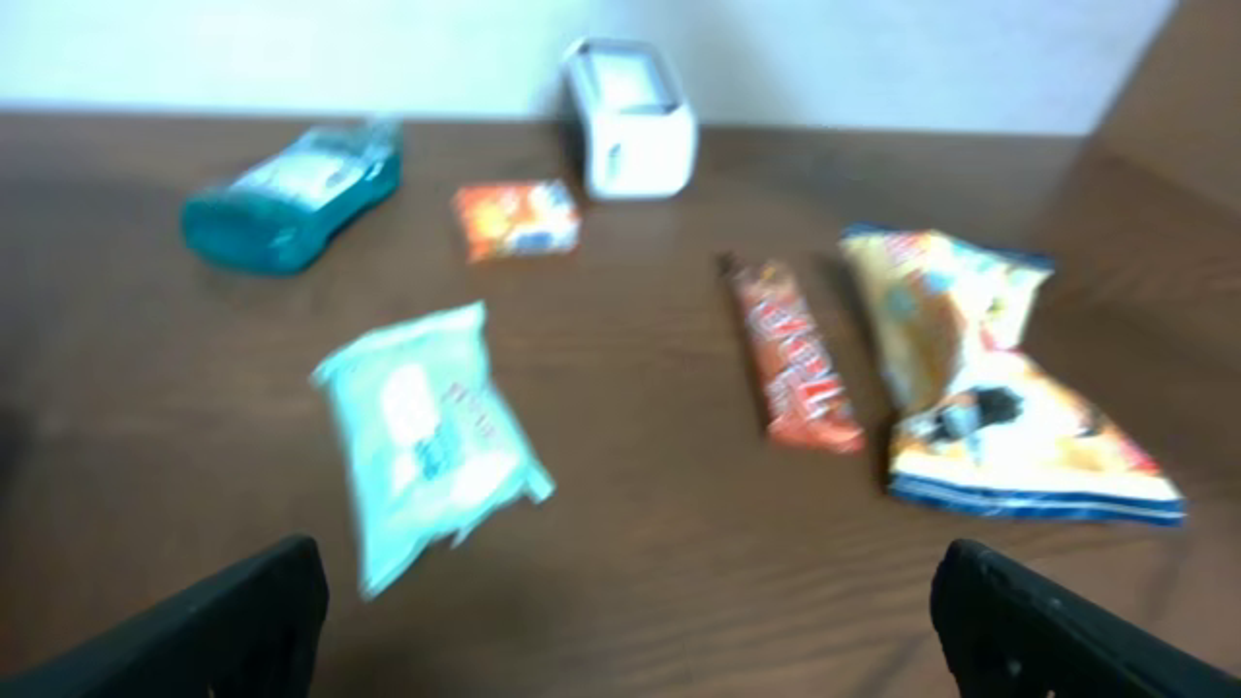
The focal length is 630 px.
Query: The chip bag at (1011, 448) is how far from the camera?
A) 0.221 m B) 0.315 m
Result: B) 0.315 m
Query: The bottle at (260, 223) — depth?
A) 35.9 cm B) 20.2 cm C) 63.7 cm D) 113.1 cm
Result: A) 35.9 cm
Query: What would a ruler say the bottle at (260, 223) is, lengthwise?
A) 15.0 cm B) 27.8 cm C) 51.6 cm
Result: A) 15.0 cm
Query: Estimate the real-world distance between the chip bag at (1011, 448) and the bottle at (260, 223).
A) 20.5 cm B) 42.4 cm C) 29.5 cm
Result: B) 42.4 cm
